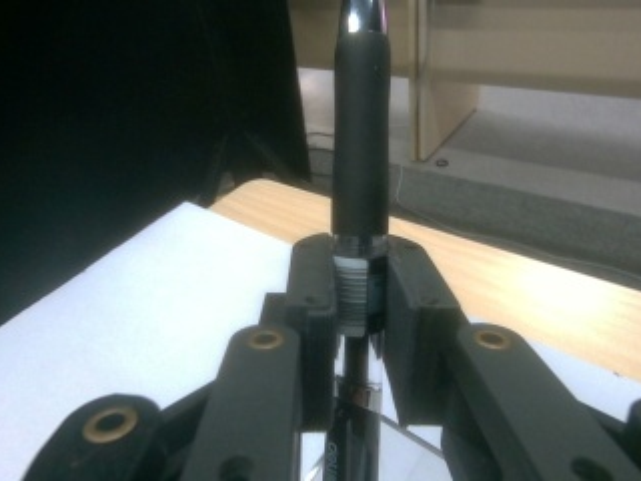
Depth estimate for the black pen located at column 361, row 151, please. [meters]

0.088 m.

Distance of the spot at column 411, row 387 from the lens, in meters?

0.075 m.

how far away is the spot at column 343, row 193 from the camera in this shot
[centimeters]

9.2 cm.

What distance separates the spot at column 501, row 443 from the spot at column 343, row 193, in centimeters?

5.5 cm.

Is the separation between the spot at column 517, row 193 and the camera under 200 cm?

Yes.

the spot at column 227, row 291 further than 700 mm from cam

No.

